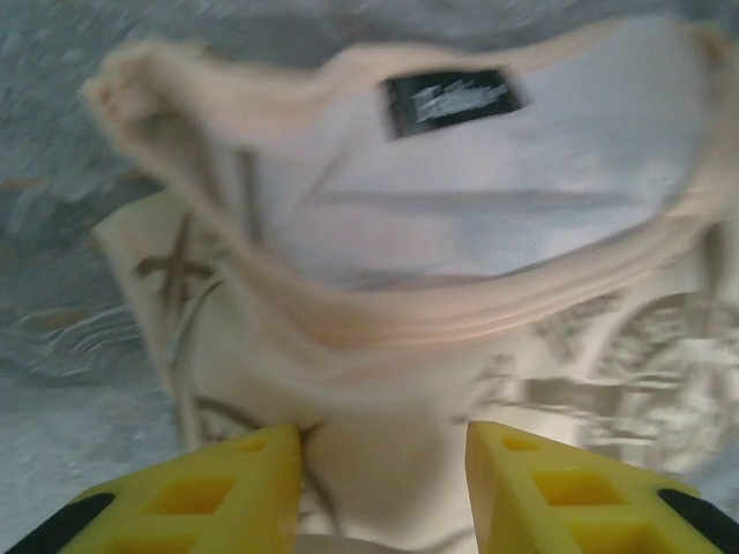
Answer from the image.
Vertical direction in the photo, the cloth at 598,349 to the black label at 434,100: up.
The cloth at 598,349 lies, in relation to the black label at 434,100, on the right side of it in the image.
